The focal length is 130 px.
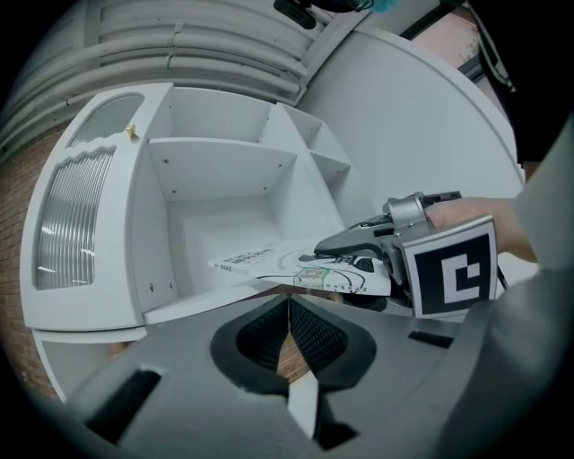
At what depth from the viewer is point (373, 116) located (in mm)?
634

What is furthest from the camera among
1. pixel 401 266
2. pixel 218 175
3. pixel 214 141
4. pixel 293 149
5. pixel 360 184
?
pixel 360 184

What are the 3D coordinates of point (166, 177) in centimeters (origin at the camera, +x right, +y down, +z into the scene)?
(-31.5, -13.7, 27.2)

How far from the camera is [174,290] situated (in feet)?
0.924

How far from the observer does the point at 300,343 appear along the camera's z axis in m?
0.087

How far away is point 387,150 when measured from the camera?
0.643 m

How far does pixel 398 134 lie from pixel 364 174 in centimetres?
33.1

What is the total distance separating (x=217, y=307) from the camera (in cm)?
16.1

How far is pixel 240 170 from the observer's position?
1.218 ft

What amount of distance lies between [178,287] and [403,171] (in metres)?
1.148

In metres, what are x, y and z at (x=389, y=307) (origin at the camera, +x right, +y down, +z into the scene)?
(0.081, 0.061, 0.083)

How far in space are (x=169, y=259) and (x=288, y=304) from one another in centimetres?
39.6

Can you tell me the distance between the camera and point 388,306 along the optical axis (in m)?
0.084

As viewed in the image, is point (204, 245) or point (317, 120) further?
point (317, 120)

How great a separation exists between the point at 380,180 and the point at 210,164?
2.986ft

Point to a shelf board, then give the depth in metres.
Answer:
(197,301), 0.154 metres

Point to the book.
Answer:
(268, 263)

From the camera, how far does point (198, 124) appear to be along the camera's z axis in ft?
1.318

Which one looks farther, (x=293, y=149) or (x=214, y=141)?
(x=293, y=149)
